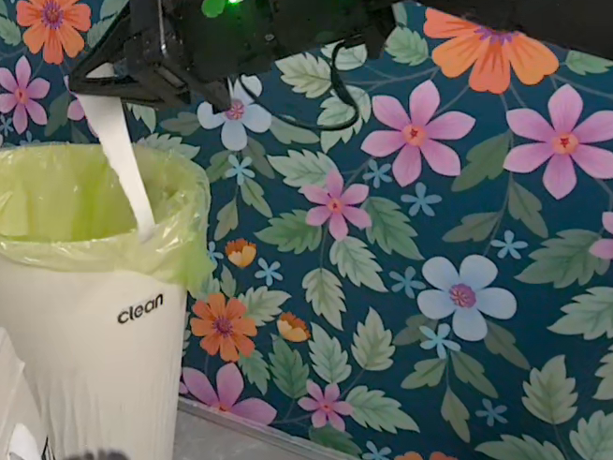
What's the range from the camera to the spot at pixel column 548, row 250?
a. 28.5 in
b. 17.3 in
a.
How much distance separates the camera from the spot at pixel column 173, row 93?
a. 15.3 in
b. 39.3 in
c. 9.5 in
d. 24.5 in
a.
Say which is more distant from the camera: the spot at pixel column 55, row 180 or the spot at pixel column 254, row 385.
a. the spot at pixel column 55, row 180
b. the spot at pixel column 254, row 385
b.
